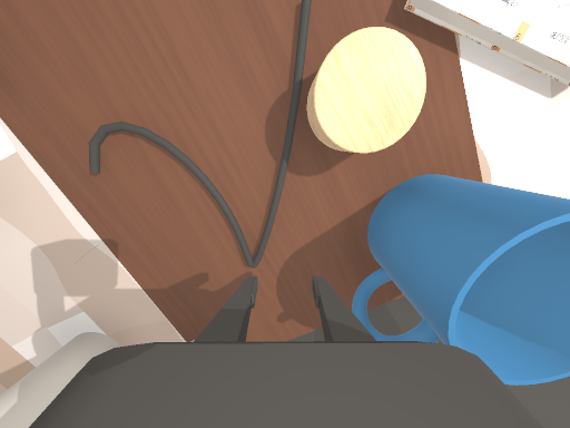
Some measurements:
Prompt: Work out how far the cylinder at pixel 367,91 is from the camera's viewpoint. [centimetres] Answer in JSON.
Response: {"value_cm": 10.8}

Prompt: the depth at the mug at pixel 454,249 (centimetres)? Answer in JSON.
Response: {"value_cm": 9.0}

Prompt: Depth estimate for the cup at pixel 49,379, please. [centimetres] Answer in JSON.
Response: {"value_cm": 15.3}

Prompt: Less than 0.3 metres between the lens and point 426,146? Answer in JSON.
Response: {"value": true}

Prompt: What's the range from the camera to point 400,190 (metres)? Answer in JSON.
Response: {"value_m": 0.149}

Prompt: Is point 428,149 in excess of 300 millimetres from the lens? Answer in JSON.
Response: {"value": false}

